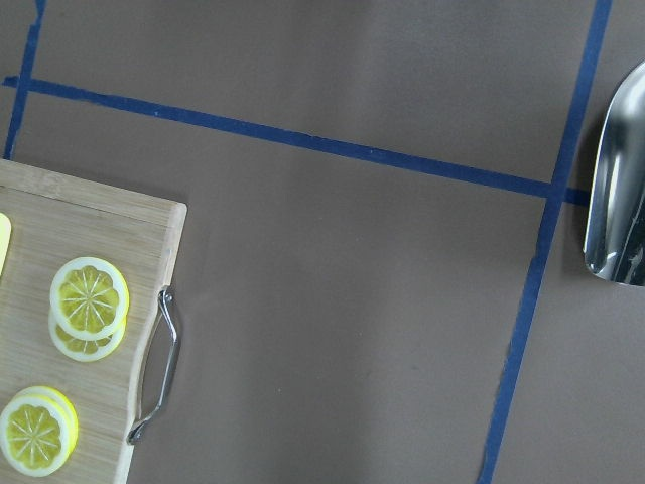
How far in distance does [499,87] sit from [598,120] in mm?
67

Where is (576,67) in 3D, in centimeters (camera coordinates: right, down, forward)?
(16.7, -11.4, 30.6)

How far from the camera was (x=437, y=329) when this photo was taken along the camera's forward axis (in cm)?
32.2

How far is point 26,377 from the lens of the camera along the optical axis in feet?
1.122

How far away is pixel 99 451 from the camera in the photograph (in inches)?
13.32

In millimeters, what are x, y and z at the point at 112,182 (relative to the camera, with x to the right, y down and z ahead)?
(-159, -44, 351)

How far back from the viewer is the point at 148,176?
13.66 inches

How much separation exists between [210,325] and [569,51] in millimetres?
311

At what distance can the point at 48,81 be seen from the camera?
356 millimetres

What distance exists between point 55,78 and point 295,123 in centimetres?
19.1

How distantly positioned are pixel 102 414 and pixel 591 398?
340mm

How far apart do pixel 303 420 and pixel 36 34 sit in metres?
0.355

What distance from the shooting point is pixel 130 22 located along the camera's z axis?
347 mm

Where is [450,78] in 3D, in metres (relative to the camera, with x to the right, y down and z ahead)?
(0.087, -0.110, 0.317)

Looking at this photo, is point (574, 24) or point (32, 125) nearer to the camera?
point (574, 24)

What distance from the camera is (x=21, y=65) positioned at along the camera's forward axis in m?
0.359

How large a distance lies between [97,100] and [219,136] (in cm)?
10.0

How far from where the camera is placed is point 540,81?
310 millimetres

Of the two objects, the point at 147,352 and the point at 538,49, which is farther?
the point at 147,352

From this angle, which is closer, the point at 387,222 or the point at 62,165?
the point at 387,222

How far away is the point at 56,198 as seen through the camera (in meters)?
0.338
